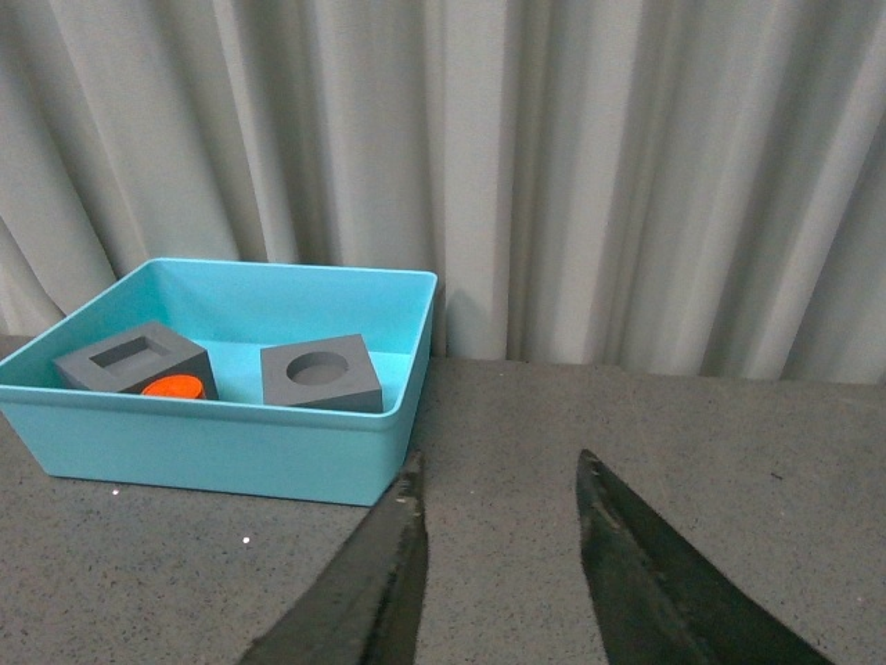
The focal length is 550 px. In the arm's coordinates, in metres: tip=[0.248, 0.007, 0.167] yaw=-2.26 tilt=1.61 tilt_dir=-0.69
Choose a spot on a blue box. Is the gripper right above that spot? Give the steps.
Blue box: pixel (236, 444)
Going straight down, the gripper lands: below the picture
Offset right in the picture ~ -0.165 m
Offset up in the picture ~ 0.245 m
Picture right, in the arm's axes = (cos(yaw), sin(yaw)) = (cos(-2.26), sin(-2.26)) = (-0.636, -0.772)
Picture up, in the arm's axes = (-sin(yaw), cos(yaw)) = (0.772, -0.636)
Move = offset right * picture right + offset up * picture up = -0.165 * (-0.636, -0.772) + 0.245 * (0.772, -0.636) = (0.294, -0.028) m
Target = tip + move = (0.248, 0.007) + (0.294, -0.028) = (0.542, -0.021) m
Distance to move = sqrt(0.294**2 + (-0.028)**2) = 0.295 m
Lined up (within 0.02 m)? 0.295 >= 0.02, so no
